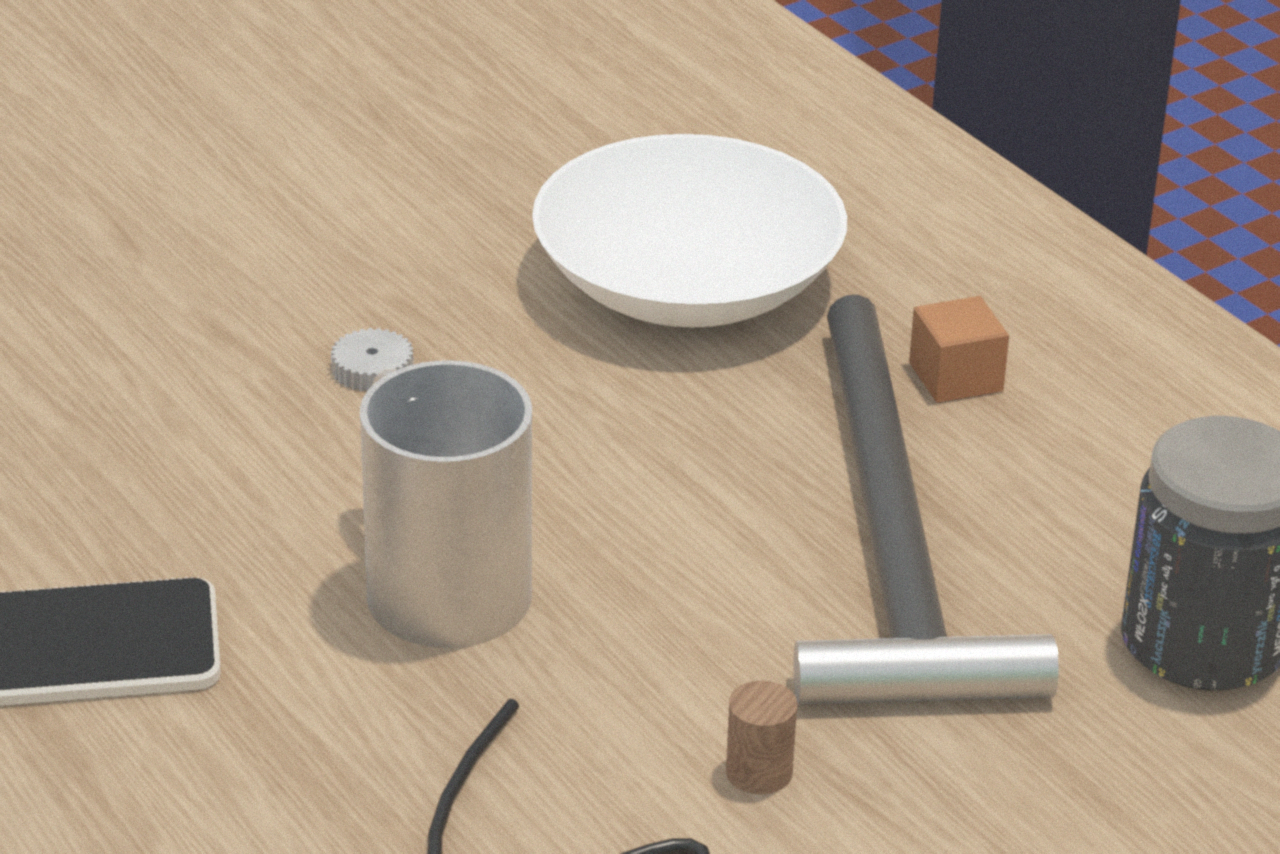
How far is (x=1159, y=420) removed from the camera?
1558mm

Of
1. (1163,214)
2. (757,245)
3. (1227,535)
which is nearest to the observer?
(1227,535)

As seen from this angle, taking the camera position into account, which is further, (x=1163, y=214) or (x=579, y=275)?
(x=1163, y=214)

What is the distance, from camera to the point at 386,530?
1.385m

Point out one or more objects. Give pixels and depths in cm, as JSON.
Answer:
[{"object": "cube", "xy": [958, 349], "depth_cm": 154.9}, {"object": "jar", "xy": [1207, 556], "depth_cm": 135.0}]

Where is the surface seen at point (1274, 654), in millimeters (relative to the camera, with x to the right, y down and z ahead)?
(272, 98, 1392)

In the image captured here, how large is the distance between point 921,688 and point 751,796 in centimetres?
9.2

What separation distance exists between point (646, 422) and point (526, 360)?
7.7 cm

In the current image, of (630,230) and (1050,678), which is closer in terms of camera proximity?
(1050,678)

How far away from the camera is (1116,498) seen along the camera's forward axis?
4.946 feet

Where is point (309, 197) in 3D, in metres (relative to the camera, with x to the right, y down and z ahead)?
(-0.174, -0.121, 1.704)

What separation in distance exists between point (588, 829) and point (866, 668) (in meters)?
0.141

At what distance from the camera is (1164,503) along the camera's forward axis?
1356 mm

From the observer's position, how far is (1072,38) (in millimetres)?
2887

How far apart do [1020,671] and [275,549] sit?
13.43 inches

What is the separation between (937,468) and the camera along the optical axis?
1.524 meters

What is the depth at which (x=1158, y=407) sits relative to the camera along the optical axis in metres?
1.567

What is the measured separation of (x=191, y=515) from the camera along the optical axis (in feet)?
4.866
